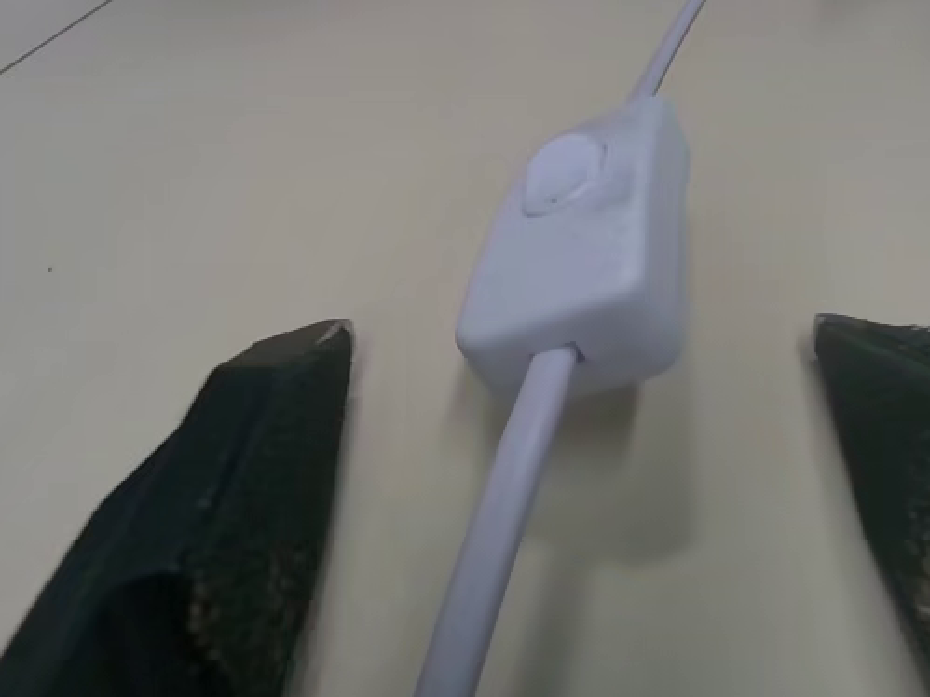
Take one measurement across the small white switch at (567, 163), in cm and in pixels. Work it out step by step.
True size: about 1.3 cm
Endpoints: (523, 202), (594, 140)
Size in the image = sqrt((594 - 523)^2 + (202 - 140)^2) = 94 px
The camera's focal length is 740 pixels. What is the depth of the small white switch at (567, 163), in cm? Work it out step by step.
Distance from the camera = focal length * true size / size in the image = 740 * 1.3 / 94 = 10.2 cm
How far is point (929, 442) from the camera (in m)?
0.07
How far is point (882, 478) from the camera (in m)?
0.08
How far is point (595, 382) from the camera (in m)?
0.09
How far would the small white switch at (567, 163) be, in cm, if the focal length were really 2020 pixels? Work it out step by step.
Distance from the camera = focal length * true size / size in the image = 2020 * 1.3 / 94 = 27.9 cm
